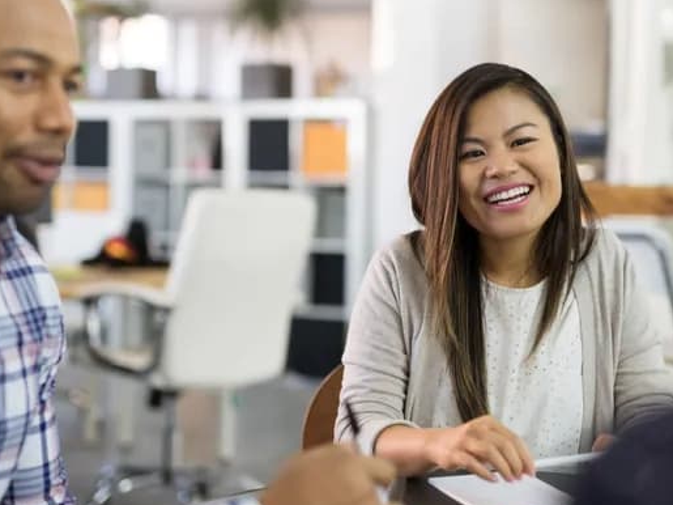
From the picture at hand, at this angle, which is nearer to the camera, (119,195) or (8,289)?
(8,289)

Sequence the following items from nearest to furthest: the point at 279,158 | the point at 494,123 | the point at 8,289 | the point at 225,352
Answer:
the point at 8,289, the point at 494,123, the point at 225,352, the point at 279,158

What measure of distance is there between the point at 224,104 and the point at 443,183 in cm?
530

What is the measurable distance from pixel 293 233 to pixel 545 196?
2212 mm

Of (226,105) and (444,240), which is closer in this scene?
(444,240)

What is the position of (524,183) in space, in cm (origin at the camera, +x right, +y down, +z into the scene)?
(24, -9, 139)

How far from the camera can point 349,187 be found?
6.26 m

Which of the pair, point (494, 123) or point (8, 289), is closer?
point (8, 289)

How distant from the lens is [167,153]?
6.72m

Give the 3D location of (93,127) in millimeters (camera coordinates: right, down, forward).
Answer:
(-1519, -780, 6776)

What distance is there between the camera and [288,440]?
4704 millimetres

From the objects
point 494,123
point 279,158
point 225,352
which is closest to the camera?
point 494,123

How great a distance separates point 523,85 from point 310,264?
503cm

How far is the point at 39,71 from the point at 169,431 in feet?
10.2

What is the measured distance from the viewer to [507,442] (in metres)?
1.08

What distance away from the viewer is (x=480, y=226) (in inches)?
55.6

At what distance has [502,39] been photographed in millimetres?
4588

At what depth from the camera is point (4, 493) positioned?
90 centimetres

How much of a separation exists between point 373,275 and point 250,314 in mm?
2054

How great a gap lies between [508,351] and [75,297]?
211cm

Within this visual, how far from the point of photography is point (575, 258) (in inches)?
58.2

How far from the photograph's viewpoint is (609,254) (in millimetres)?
1493

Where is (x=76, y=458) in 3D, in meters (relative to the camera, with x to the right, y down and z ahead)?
(-1.03, 0.82, 4.29)
